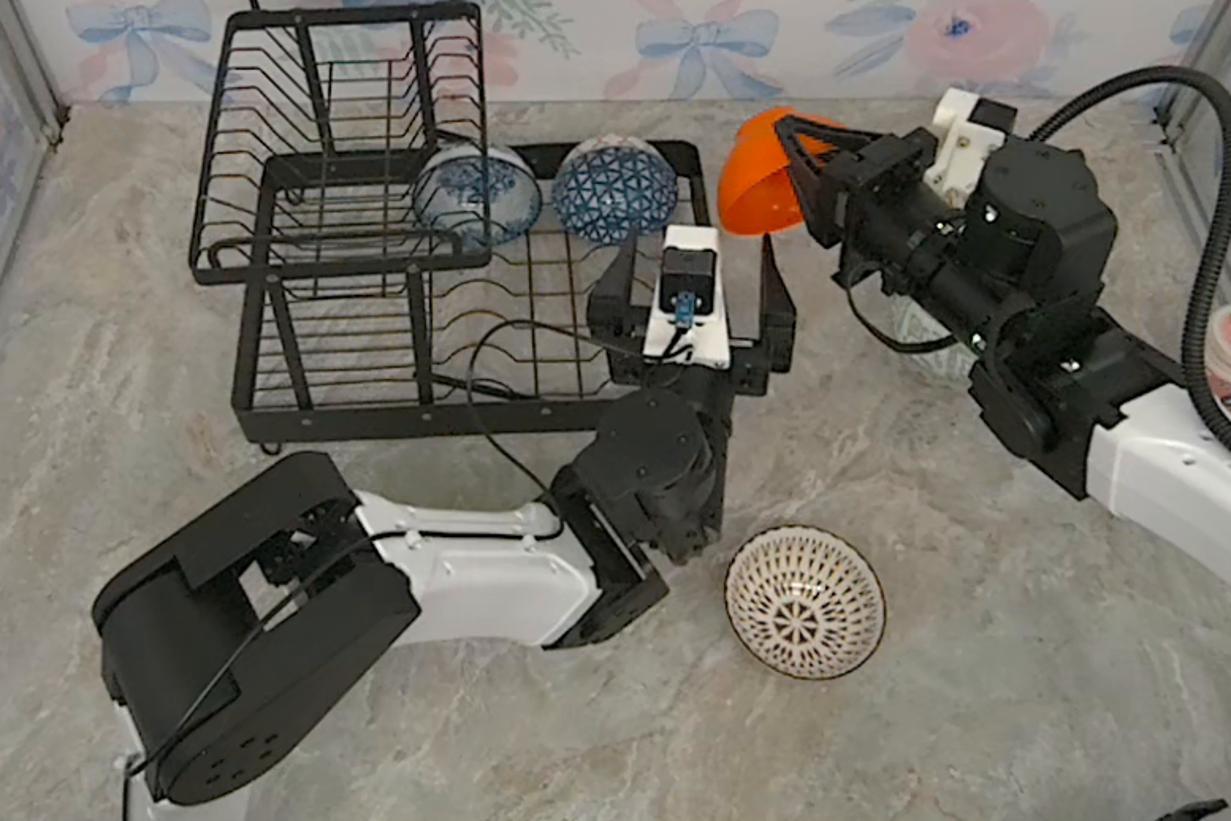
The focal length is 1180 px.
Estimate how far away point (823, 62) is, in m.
1.217
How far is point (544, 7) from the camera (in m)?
1.164
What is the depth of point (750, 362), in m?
0.719
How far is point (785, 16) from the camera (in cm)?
117.9
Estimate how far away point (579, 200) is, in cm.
111.5
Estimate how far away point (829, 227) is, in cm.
71.5
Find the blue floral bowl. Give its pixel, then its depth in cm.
(474, 197), 111.5 cm
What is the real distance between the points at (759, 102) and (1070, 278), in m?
0.675
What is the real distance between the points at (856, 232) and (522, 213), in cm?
43.7
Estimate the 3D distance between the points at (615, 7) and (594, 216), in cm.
21.2
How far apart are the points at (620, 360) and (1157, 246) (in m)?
0.648
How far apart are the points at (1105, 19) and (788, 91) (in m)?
0.314
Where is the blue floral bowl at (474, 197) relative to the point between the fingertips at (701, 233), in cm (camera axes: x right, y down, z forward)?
-17.1, -3.5, 32.4
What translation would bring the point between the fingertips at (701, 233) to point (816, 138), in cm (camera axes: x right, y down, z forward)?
7.0, -6.1, -3.2
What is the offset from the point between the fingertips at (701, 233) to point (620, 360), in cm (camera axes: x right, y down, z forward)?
-5.7, 8.0, -4.2
